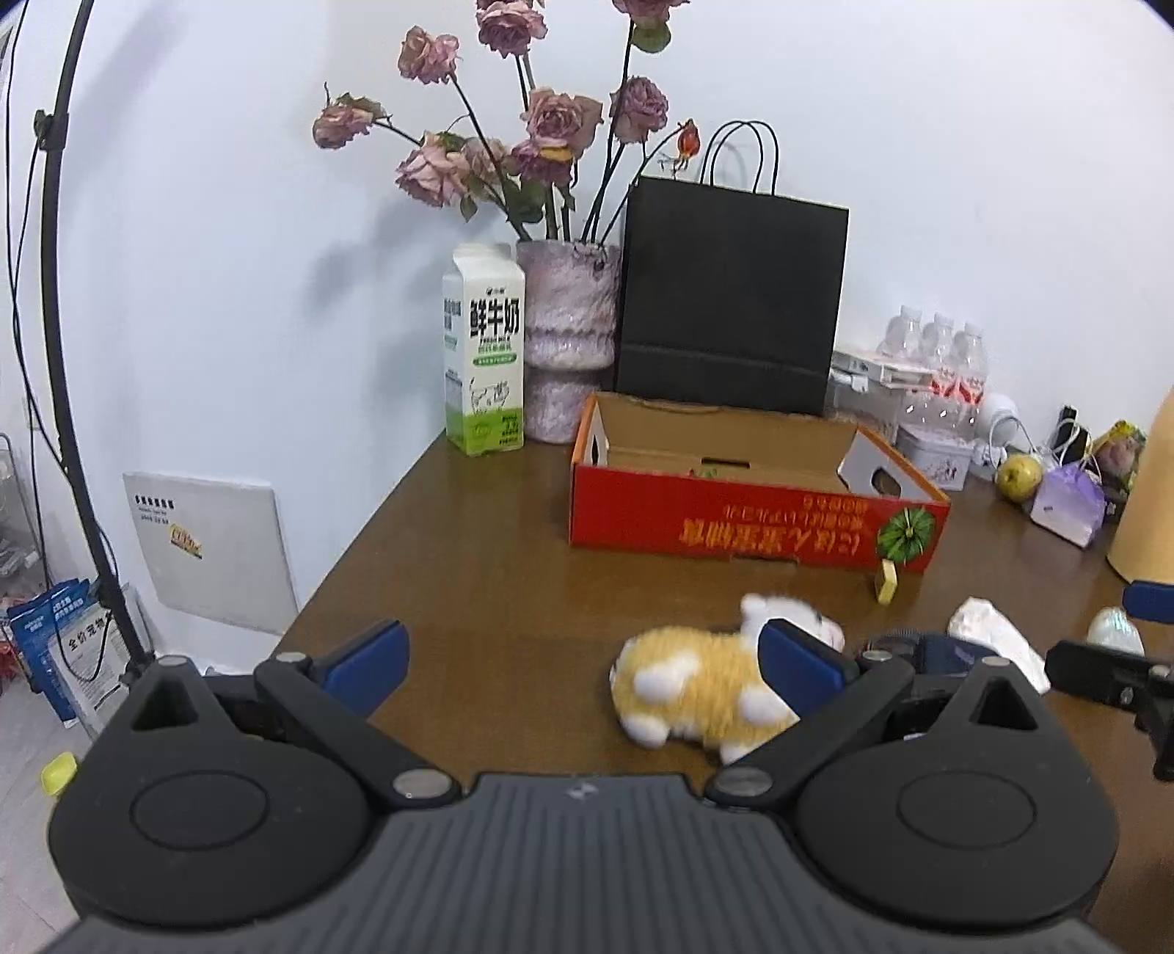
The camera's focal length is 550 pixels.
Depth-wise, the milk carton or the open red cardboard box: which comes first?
open red cardboard box
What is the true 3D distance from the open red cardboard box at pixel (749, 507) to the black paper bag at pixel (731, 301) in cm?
29.0
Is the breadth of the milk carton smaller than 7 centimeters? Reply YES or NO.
NO
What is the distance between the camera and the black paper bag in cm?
58.5
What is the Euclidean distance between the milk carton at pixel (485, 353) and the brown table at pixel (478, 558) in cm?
25.4
